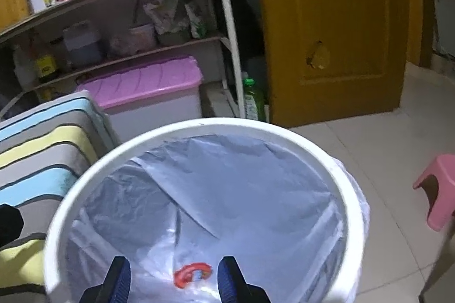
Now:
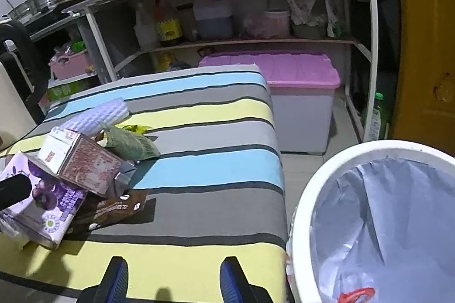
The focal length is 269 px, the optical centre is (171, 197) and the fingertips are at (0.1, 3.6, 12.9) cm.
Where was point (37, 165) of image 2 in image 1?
out of view
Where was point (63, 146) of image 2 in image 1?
out of view
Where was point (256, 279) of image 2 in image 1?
[27, 274]
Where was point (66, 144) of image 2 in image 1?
out of view
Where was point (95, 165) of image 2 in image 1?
out of view
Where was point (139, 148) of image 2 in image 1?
out of view
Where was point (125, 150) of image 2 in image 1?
out of view
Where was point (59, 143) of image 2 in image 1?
out of view
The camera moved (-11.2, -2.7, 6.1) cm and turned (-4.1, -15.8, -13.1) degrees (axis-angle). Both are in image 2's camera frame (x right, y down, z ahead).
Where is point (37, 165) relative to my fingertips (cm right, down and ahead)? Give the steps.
Match in image 1: out of view, so can't triangulate
Depth by eye ~ 17.3 cm
Right of the camera ~ -9.5 cm
Down from the camera ~ -2.3 cm
From the fingertips = (right, down, depth) - fingertips = (-9.5, -2.3, 17.3) - (0.1, 3.6, 12.9) = (-9.6, -5.9, 4.4) cm
Between the fingers? no
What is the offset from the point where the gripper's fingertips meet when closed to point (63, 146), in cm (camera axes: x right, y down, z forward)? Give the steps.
Match in image 1: out of view, so can't triangulate
Depth by eye ~ 17.3 cm
Right of the camera ~ -7.5 cm
Down from the camera ~ -3.5 cm
From the fingertips = (right, down, depth) - fingertips = (-7.5, -3.5, 17.3) - (0.1, 3.6, 12.9) = (-7.6, -7.1, 4.4) cm
Between the fingers? no
